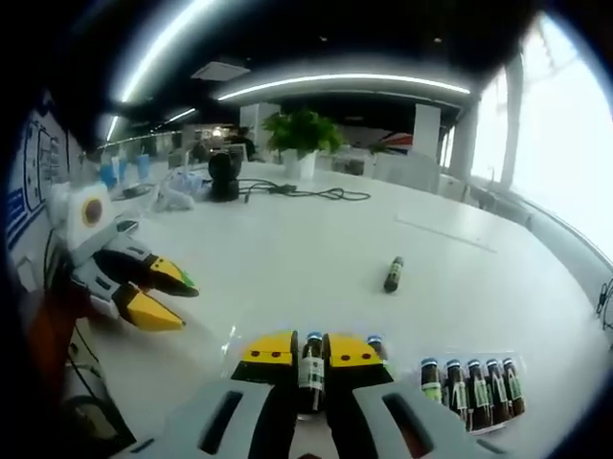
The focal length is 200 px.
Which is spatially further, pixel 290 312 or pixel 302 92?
pixel 302 92

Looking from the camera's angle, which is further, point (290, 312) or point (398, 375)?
point (290, 312)

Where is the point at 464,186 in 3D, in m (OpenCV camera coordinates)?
(1.885, -0.608, 2.032)

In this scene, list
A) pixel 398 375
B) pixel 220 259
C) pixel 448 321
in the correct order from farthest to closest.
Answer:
pixel 220 259 > pixel 448 321 > pixel 398 375

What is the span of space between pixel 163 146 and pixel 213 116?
66.52 inches

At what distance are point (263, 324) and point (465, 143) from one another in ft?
16.440

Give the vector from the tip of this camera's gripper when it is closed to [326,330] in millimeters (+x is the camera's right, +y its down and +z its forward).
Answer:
(-2, 35, 48)

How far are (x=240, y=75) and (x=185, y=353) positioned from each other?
501.3 centimetres

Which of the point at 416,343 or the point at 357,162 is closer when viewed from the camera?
the point at 416,343

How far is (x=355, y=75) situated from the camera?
307.8cm

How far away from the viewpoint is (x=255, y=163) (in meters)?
1.351

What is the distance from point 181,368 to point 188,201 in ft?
1.413

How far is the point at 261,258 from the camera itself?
27.7 cm

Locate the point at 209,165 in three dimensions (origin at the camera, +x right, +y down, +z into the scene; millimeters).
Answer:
(-288, -184, 466)

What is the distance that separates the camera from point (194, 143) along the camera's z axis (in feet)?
14.829

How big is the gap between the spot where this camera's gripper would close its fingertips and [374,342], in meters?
0.045

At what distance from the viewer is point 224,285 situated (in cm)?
21.7

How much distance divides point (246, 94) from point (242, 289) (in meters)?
6.018

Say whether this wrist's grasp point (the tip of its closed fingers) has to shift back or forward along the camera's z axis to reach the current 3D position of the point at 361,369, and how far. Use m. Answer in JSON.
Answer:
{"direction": "back", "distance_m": 0.061}

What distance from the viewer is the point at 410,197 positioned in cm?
74.9

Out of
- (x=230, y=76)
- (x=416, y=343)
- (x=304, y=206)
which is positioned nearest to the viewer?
(x=416, y=343)

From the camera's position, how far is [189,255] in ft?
0.855

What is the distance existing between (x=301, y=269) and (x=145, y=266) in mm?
191

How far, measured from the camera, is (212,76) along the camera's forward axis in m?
2.897

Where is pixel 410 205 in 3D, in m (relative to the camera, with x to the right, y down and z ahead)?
(0.320, -0.100, 0.633)

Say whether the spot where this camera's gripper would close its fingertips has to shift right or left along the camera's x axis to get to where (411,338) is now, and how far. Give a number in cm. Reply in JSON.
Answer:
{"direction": "right", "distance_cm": 8.3}

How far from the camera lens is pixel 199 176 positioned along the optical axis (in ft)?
1.952
